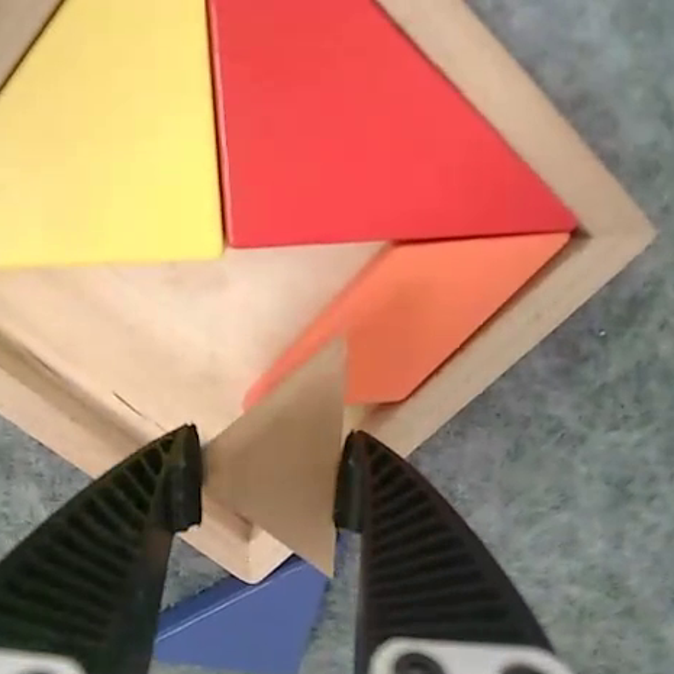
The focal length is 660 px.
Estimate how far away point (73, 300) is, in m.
0.14
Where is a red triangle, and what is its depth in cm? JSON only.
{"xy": [352, 144], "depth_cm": 12.4}
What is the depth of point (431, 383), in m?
0.15
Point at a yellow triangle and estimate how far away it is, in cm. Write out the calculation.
Pixel: (87, 165)
Edge pixels: (41, 35), (52, 264)
Size in the image = √((52 - 41)² + (264 - 35)²) = 229 px
Actual size ≈ 4.2 cm
Distance from the camera = focal length × actual size / size in the image = 660 × 4.2 / 229 = 12.1 cm
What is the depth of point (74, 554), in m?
0.09
